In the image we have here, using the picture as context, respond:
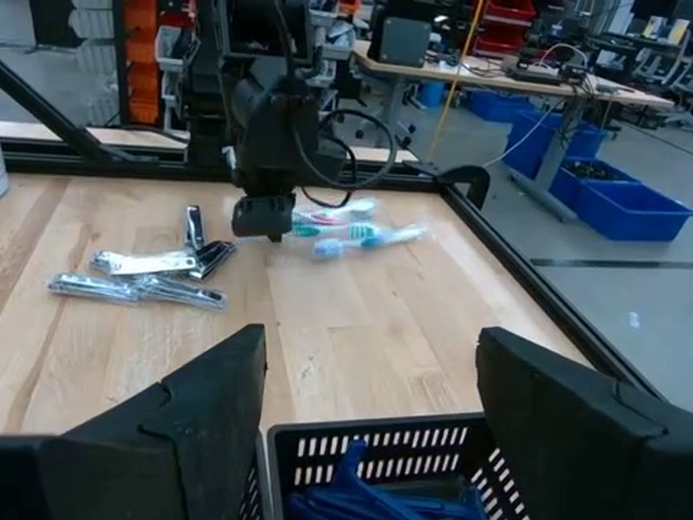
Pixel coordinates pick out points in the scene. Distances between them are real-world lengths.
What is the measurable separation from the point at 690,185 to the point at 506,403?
472.7 centimetres

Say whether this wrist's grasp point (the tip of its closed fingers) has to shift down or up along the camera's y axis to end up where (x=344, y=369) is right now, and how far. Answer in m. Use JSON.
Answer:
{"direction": "down", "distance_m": 0.074}

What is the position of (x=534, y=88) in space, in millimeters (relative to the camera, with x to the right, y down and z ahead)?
(956, -871, 2413)

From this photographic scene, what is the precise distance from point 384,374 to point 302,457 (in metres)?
0.134

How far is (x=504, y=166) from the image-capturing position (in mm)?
3471

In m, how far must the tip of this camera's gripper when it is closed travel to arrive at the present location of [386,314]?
0.367

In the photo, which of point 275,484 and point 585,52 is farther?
point 585,52

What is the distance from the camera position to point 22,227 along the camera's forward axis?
480 millimetres

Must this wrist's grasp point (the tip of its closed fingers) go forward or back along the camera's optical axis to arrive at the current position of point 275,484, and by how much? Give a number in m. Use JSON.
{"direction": "forward", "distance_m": 0.136}

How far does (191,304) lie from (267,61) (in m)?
0.224

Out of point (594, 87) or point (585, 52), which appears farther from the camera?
point (585, 52)

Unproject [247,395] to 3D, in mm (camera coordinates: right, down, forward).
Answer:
(-19, 25, 86)

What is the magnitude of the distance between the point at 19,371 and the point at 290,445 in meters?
0.219

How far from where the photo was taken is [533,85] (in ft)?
7.909

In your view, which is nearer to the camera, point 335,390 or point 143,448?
point 143,448

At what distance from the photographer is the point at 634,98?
259.7 centimetres

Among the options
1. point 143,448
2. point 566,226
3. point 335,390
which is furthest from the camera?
point 566,226

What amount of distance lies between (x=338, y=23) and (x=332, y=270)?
1.897 metres

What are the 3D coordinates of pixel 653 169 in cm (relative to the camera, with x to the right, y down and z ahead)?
(259.6, -76.5, 405.7)

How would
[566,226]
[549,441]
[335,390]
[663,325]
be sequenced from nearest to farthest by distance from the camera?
[549,441], [335,390], [663,325], [566,226]

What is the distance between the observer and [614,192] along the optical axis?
297.6 cm

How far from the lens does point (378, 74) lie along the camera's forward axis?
216.8cm

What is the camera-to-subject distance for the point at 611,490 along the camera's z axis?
64 mm

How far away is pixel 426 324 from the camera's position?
471mm

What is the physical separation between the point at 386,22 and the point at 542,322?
188.9cm

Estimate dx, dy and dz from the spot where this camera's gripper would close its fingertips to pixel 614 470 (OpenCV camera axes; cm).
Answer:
(3.1, 0.9, -4.6)

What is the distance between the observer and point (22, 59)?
11.099 feet
